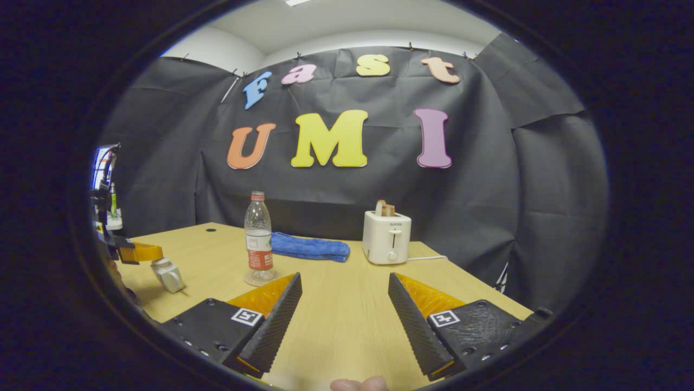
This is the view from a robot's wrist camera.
far object the toaster at x=386, y=236 vs the blue towel at x=310, y=247 = The blue towel
distant one of the point at x=468, y=126, the point at x=296, y=108 = The point at x=296, y=108
how much farther the point at x=326, y=169 is than the point at x=404, y=269 = 275 mm
the point at x=404, y=269 → the point at x=326, y=169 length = 551 mm
camera-nearest of the point at x=255, y=279 and the point at x=480, y=252 = The point at x=255, y=279
the point at x=383, y=195 z-depth = 723 mm
